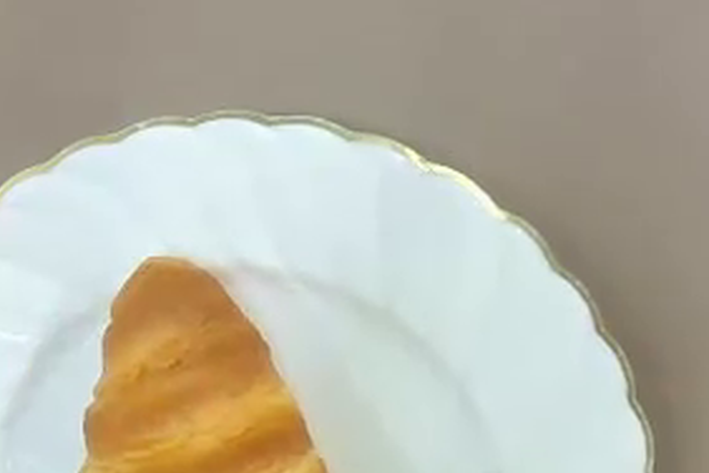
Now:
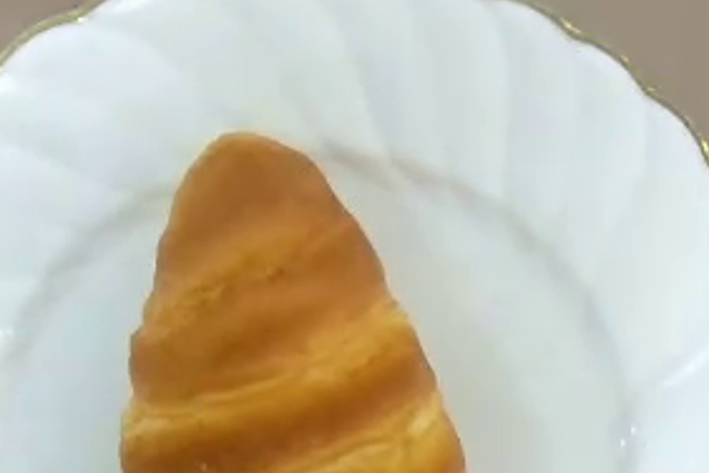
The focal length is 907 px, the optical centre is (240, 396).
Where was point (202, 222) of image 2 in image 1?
[126, 325]
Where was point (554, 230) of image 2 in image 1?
[425, 327]
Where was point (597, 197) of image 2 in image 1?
[459, 300]
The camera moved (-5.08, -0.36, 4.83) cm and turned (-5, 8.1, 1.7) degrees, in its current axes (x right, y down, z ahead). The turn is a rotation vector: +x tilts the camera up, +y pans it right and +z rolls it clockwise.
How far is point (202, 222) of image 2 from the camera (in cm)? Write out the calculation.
Same point in image 1: (126, 325)
Lens distortion: small
Without the rotation = (126, 325) rotated by (5, -8.1, -1.7) degrees = (-13, 247)
Disparity in x = -13 - 202 = -215 px
Pixels from centre = -13 - 240 = -253 px
Depth = (focal length * move right - pixels from centre * move ahead) / disparity = (907 * (-5.08) - (-253) * 4.83) / (-215) = (-4607.56 - (-1221.99)) / (-215) = -3385.57 / (-215) = 15.7 cm
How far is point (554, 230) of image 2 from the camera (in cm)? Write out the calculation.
Same point in image 1: (425, 327)
Lens distortion: too large to triangulate
Depth ~ 17.7 cm
